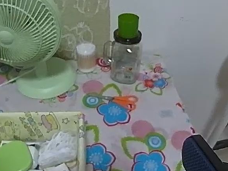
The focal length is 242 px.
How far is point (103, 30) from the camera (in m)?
0.720
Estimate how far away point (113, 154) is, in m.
0.476
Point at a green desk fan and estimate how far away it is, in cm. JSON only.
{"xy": [15, 31], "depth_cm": 45.8}
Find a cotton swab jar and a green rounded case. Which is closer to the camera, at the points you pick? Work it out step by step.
Cotton swab jar: pixel (86, 56), depth ≈ 67.0 cm
Green rounded case: pixel (13, 159), depth ≈ 42.4 cm
Compare the depths: 42.4 < 67.0
Answer: green rounded case
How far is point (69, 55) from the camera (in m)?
0.766
